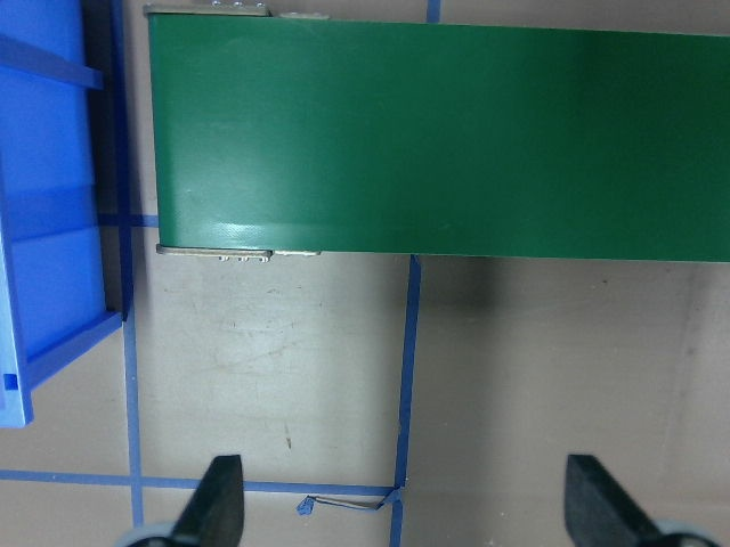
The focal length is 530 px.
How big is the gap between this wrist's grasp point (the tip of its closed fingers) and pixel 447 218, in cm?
22.9

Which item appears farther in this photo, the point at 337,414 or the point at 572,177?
the point at 337,414

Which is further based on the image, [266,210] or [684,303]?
[684,303]

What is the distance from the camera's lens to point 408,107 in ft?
1.149

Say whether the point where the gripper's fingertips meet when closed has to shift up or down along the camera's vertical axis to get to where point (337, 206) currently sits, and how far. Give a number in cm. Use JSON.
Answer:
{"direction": "up", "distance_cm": 10.5}

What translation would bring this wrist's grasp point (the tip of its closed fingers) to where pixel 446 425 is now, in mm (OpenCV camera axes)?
(58, 77, 312)

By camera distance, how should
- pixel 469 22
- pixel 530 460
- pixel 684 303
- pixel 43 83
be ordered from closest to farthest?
pixel 43 83 < pixel 469 22 < pixel 684 303 < pixel 530 460

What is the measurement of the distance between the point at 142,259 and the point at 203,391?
0.126m

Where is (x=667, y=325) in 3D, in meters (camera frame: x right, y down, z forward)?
(0.258, 0.043, 0.455)

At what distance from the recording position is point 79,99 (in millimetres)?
391

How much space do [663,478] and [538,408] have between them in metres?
0.139

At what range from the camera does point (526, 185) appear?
1.184 ft

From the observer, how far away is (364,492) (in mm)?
485

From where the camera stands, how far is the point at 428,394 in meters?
0.466

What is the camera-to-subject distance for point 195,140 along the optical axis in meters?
0.353

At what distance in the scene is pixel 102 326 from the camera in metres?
0.414

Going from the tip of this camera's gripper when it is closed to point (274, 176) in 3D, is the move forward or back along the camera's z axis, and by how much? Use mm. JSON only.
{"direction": "forward", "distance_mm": 198}

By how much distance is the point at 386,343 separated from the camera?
17.94 inches

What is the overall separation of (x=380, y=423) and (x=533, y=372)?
142 millimetres

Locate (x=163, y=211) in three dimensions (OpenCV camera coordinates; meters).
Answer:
(-0.140, -0.044, 0.362)

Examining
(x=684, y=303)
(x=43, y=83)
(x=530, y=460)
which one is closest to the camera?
(x=43, y=83)

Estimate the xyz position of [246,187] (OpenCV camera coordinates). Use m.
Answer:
(-0.082, -0.060, 0.359)

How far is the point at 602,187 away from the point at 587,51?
0.293ft

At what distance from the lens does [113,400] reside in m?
0.464

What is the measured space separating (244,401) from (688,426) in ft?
1.306

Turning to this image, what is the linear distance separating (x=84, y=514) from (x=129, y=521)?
0.135 ft

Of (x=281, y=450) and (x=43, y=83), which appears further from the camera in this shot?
(x=281, y=450)
